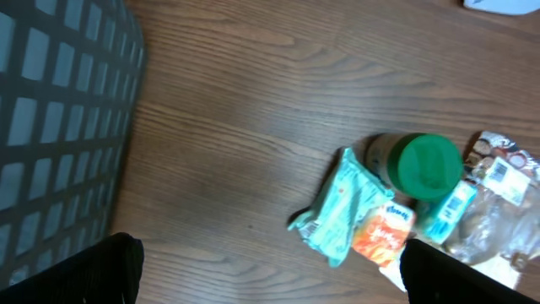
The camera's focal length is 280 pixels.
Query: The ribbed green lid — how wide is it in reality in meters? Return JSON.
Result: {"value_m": 0.069}
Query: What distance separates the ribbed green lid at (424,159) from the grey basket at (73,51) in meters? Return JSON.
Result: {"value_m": 0.296}
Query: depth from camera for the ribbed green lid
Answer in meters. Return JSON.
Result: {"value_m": 0.261}
